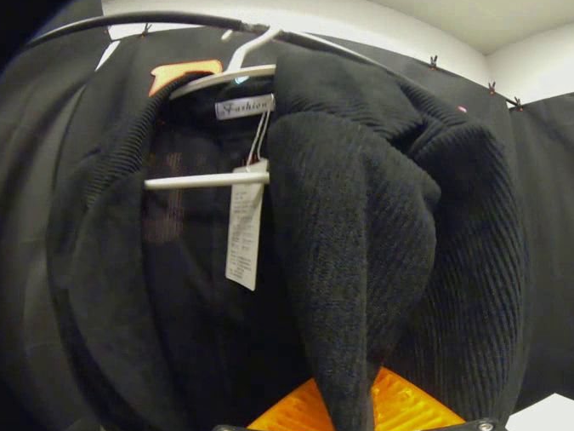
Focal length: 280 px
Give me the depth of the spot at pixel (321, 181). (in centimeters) 10.3cm
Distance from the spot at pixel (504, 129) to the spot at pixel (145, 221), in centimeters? 148.3cm
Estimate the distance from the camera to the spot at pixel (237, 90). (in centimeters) 20.0cm
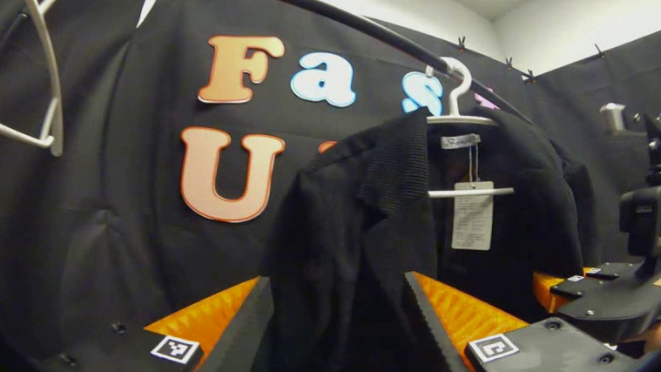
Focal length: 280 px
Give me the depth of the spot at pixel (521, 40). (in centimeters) 166.6cm
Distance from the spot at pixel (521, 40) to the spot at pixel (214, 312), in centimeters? 272.1cm
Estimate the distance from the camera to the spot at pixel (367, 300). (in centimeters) 26.4cm
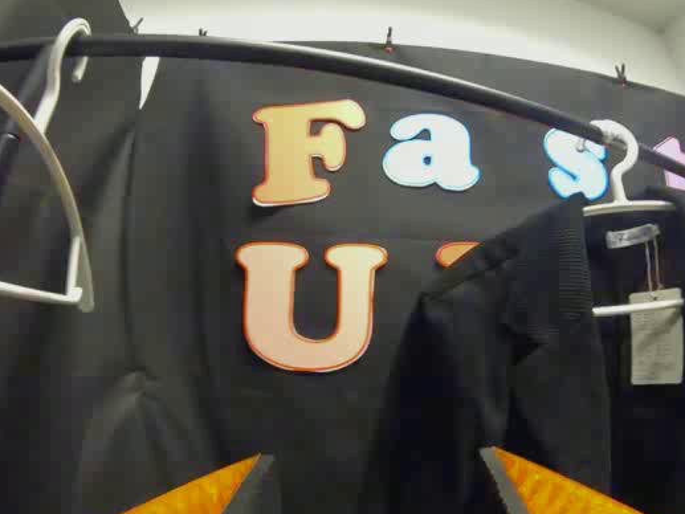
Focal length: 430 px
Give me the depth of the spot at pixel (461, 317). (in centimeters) 32.4cm
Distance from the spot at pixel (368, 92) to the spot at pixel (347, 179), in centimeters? 28.6cm
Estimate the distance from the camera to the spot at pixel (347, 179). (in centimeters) 96.3cm
